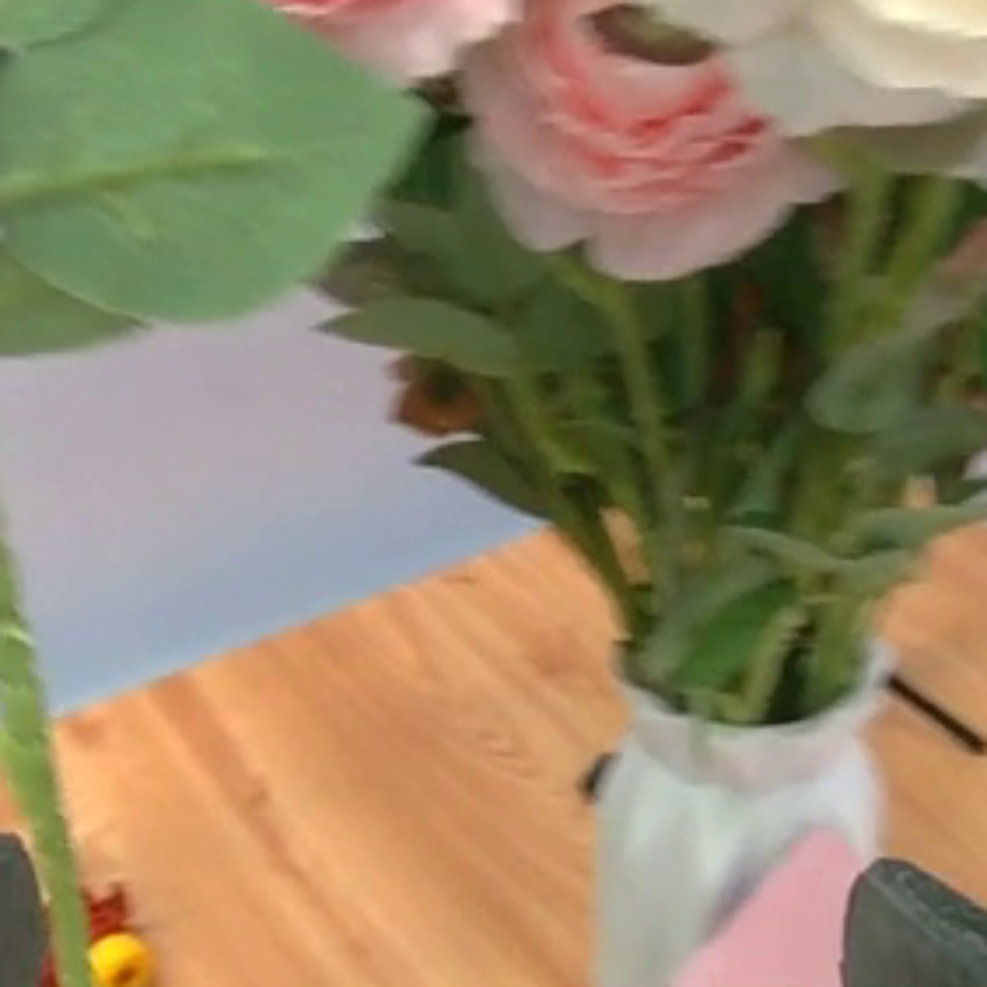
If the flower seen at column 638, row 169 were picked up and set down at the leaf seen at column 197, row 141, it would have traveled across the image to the left.
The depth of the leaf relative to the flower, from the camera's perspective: closer.
